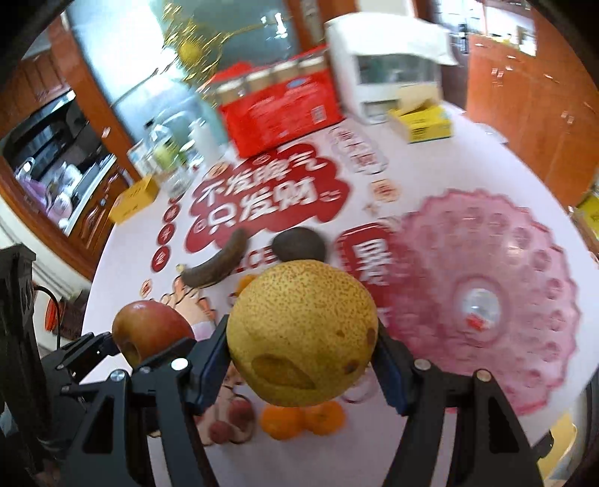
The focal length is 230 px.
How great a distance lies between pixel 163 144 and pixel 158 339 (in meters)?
0.590

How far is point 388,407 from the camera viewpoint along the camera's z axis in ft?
0.621

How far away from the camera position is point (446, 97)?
1.937 metres

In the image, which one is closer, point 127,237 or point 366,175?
point 366,175

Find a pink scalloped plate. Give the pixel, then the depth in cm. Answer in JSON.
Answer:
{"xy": [487, 292], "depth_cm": 21.6}

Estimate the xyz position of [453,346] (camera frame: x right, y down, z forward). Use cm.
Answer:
(17.3, 9.9, 20.1)

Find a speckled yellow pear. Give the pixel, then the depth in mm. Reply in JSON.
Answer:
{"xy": [303, 333], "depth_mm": 78}

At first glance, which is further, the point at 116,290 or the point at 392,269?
the point at 116,290

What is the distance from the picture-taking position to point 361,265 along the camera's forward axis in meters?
0.290

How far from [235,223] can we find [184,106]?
475 mm

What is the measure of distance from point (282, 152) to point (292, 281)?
0.476m

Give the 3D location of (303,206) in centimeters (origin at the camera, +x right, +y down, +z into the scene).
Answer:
(0.5, -8.6, 37.3)

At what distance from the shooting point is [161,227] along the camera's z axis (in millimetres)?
455

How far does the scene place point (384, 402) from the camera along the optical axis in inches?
7.63

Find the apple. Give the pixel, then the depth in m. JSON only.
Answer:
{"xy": [150, 330], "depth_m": 0.120}

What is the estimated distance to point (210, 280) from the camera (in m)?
0.313

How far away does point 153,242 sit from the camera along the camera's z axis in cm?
43.3

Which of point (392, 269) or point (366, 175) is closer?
point (392, 269)

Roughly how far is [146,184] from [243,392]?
60.6cm

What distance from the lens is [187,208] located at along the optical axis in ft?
1.524
